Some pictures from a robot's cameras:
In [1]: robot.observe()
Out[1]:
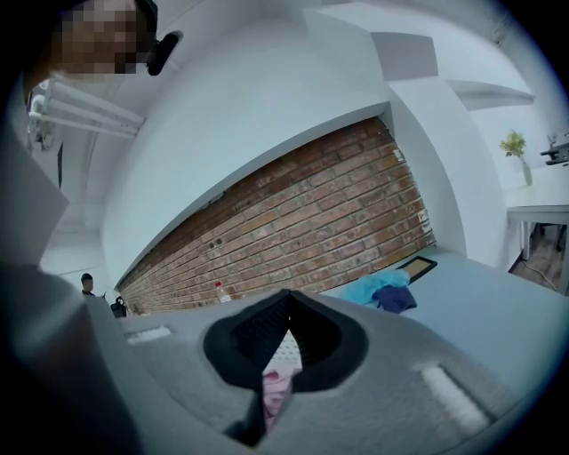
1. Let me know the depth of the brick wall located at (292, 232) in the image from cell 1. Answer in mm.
Around 623 millimetres.
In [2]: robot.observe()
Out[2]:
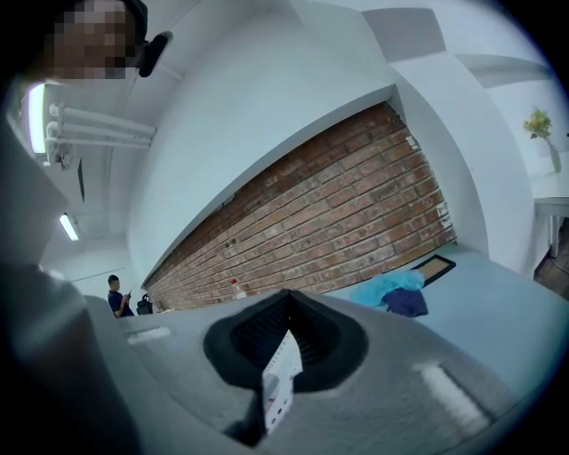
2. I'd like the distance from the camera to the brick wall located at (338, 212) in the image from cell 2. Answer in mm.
The depth is 545 millimetres.
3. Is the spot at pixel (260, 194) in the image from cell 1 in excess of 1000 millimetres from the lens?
no
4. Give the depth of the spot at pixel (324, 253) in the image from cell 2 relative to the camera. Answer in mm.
About 584 millimetres from the camera.
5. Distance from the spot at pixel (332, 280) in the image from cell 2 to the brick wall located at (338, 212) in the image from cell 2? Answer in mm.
Straight line: 314 millimetres.
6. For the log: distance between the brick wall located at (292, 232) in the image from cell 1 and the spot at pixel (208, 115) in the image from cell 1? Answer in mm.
That's roughly 799 millimetres.
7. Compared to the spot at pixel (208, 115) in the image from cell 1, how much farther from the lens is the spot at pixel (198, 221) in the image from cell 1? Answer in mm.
My estimate is 207 millimetres.
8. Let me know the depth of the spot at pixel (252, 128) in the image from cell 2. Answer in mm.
Close to 507 millimetres.
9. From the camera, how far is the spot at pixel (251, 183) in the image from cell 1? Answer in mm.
663 millimetres.
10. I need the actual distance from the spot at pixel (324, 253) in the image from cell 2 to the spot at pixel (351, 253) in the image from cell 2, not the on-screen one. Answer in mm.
My estimate is 117 millimetres.
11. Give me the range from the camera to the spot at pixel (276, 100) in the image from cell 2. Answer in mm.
Roughly 453 millimetres.
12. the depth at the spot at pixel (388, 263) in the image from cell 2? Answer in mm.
476 millimetres, roughly.
